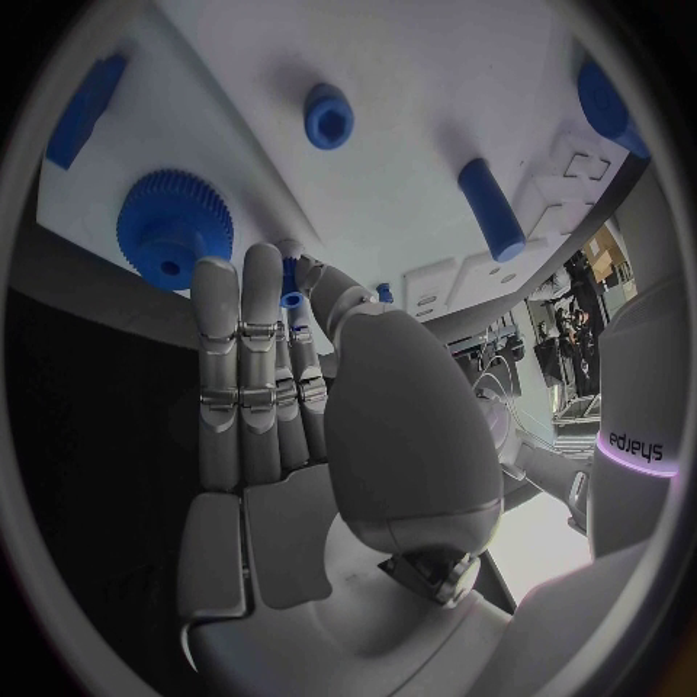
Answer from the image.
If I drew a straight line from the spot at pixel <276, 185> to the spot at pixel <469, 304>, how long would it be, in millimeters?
Approx. 312 millimeters.
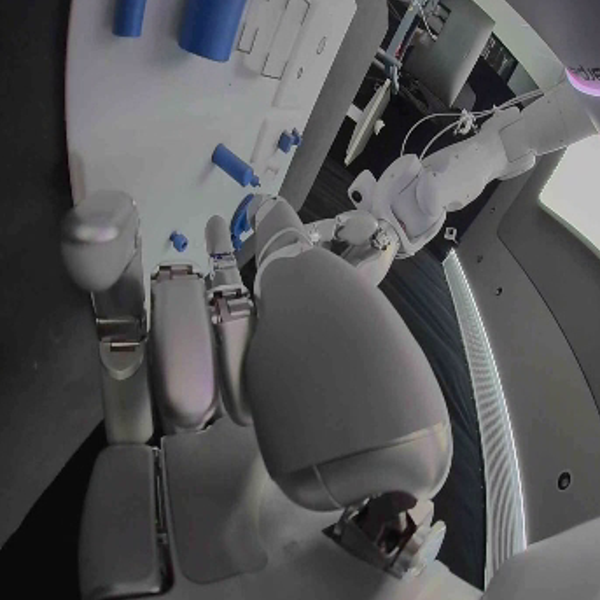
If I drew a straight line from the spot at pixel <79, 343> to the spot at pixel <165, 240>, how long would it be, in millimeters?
Approx. 116 millimeters.
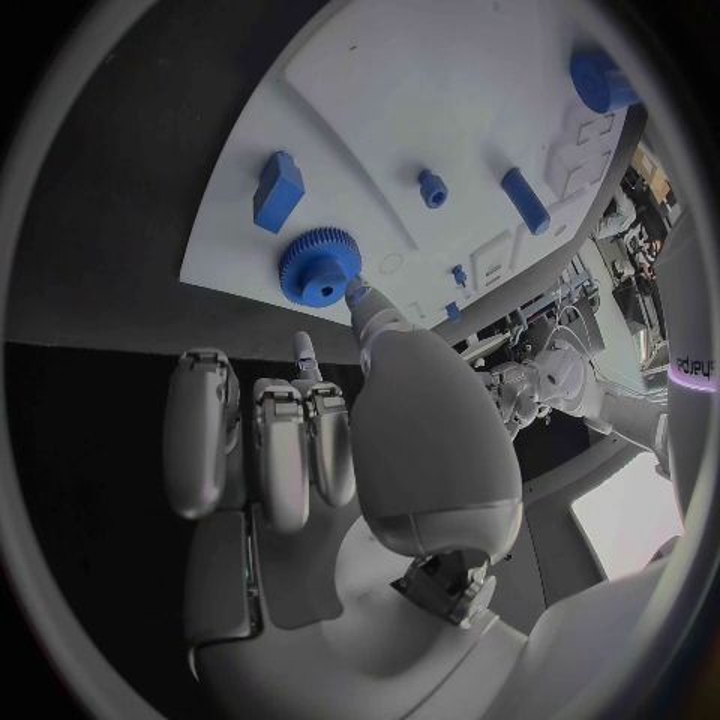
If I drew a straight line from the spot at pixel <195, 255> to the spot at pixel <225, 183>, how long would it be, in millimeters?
Approx. 44 millimeters.
